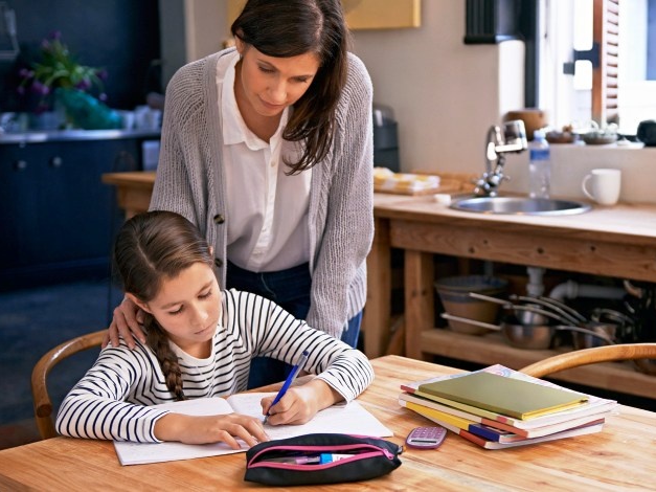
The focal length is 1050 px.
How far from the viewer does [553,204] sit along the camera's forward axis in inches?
133

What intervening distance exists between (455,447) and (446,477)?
0.12 metres

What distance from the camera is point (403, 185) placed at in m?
3.55

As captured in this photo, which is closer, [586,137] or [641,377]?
[641,377]

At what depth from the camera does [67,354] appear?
2065 mm

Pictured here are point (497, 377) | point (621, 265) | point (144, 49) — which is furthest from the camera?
point (144, 49)

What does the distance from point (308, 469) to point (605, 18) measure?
2.65 m

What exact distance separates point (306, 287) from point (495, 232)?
3.52ft

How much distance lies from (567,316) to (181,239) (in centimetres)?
161

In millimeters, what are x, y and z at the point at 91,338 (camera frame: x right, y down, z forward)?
(-471, 184, 2105)

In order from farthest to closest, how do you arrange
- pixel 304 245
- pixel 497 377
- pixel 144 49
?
pixel 144 49, pixel 304 245, pixel 497 377

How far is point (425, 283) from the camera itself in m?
3.36

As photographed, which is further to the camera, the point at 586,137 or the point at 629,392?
the point at 586,137

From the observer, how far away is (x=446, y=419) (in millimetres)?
1547

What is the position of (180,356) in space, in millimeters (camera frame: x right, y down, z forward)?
(-252, 189, 1803)

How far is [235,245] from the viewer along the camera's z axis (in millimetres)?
2120

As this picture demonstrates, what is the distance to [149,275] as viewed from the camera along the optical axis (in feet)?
5.67

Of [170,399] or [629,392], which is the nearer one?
[170,399]

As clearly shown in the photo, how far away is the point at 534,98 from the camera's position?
3720 millimetres

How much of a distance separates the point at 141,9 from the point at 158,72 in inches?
17.2

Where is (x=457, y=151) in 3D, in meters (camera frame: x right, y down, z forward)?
(0.47, -0.34, 3.80)

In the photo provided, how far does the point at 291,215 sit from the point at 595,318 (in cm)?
127

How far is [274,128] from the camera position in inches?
79.7
